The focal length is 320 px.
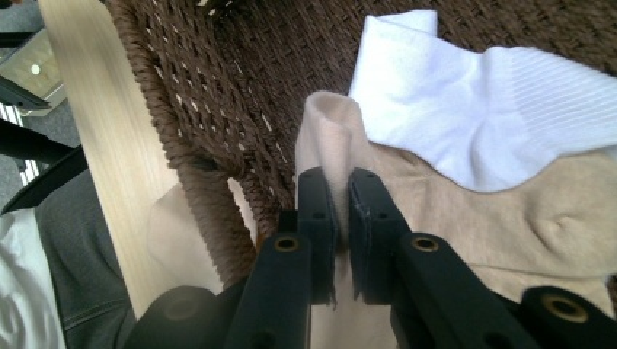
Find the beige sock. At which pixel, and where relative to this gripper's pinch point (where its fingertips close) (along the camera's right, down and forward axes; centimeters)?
[466, 218], offset (8.2, 1.9, 6.8)

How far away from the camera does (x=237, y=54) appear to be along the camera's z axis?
0.25 meters

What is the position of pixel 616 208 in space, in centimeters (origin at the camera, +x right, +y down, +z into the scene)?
(14.8, 1.7, 15.1)

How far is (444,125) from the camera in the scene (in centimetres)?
19.2

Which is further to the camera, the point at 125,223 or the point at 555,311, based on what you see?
the point at 125,223

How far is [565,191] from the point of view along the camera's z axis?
158 mm

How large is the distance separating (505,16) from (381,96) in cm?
9.4

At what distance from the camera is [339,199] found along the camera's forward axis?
0.11 m

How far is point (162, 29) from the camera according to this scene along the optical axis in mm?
165

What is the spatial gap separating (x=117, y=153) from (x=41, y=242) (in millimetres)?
195

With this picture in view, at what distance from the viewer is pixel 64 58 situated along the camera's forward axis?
1.021ft

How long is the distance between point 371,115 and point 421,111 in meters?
0.03

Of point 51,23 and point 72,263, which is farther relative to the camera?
point 72,263

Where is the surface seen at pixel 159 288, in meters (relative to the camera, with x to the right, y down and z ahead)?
(-0.118, 0.091, 0.251)

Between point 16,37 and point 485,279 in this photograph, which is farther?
point 16,37

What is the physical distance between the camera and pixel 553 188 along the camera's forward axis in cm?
16.1

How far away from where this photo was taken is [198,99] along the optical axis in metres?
0.17

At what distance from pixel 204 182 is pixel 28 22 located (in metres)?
1.66
